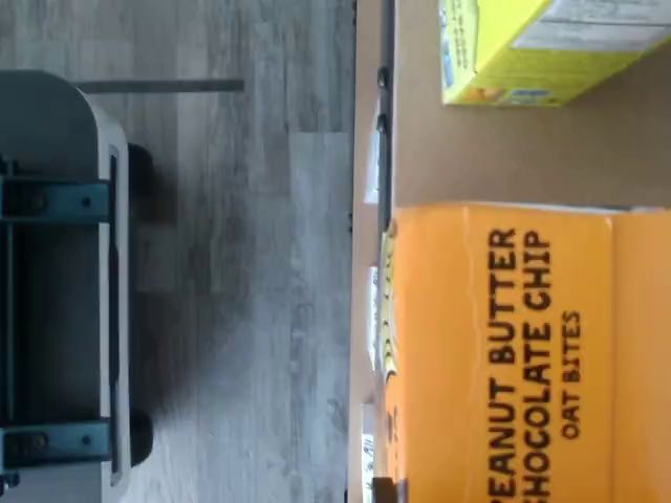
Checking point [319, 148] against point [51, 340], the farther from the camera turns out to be point [319, 148].
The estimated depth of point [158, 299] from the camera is 97.7 cm.
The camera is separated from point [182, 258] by 97.7 cm.
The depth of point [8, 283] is 62.2 cm.
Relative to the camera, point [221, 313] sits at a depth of 97.5 cm.
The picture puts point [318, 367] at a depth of 97.0 cm.
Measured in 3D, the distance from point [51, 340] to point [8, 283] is 7.1 cm.
